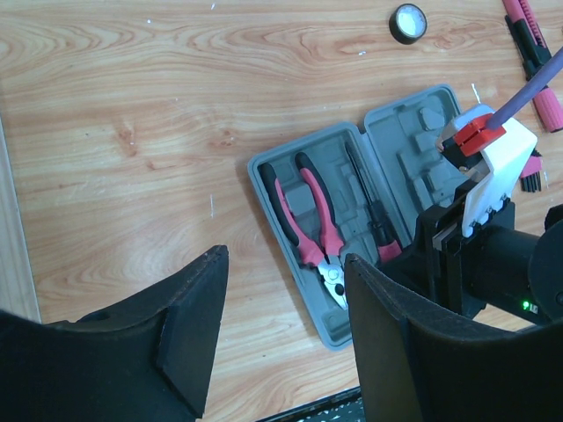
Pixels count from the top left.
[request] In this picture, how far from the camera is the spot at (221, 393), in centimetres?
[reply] 32.1 centimetres
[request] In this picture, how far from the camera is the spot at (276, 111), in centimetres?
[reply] 35.2 centimetres
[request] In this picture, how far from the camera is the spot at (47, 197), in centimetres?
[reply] 29.4 centimetres
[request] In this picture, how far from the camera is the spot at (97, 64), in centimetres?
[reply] 31.0 centimetres
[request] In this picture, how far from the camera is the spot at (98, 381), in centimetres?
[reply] 5.5 centimetres
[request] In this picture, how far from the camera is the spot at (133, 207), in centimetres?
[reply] 31.2 centimetres
